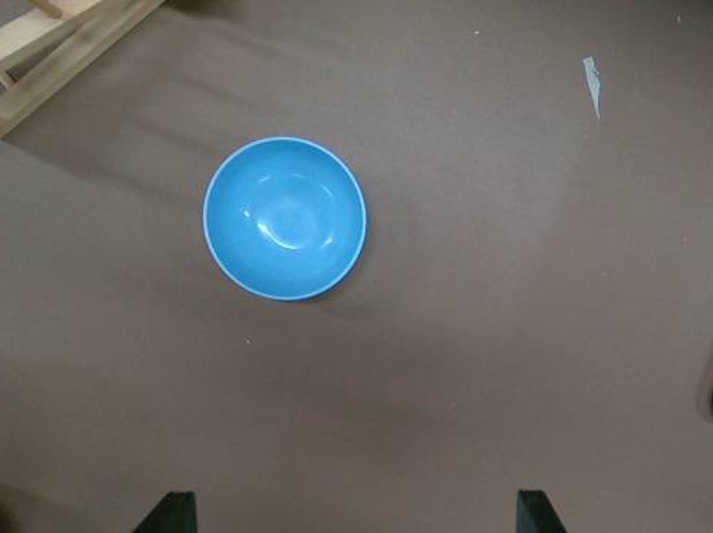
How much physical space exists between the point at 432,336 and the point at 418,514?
184 millimetres

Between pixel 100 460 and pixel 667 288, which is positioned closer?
pixel 667 288

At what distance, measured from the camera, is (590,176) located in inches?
19.50

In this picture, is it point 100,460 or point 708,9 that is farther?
point 100,460

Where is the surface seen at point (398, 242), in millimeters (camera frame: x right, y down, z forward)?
(40, -22, 507)

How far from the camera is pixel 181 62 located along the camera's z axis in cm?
50.0

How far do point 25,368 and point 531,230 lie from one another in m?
0.497

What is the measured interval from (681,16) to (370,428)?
0.478 m

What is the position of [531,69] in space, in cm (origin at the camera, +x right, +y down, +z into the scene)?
(15.9, -17.8, 48.9)

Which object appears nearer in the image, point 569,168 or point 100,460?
point 569,168

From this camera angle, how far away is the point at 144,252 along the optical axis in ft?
1.693

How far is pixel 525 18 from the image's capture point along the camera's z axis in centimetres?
48.6

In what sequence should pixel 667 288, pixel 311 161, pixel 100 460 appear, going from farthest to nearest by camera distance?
1. pixel 100 460
2. pixel 667 288
3. pixel 311 161

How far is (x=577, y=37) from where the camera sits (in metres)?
0.485

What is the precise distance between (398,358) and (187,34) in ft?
1.145

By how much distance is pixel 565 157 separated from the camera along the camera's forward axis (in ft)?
1.623

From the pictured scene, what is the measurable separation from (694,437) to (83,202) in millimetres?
632

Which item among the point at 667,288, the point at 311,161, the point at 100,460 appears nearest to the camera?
the point at 311,161

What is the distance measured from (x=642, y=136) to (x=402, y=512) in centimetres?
43.1

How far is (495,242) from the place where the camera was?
504 millimetres

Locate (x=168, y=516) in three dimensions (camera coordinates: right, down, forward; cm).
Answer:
(-4.6, 6.2, 13.3)

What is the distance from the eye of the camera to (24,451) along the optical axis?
53.8 cm

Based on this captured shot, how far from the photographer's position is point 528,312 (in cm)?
50.8
